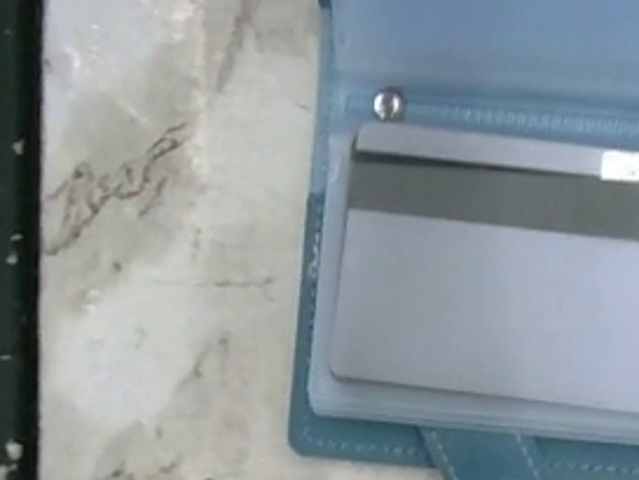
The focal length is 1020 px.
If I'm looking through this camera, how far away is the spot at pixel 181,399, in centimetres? Somewhere near 23.2 centimetres.
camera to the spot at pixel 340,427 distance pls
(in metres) Close to 0.219 metres.
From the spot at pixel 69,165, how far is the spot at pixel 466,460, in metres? Estimated: 0.110 metres.
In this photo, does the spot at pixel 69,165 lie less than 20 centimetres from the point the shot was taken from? Nope
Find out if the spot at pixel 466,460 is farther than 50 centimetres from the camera Nope
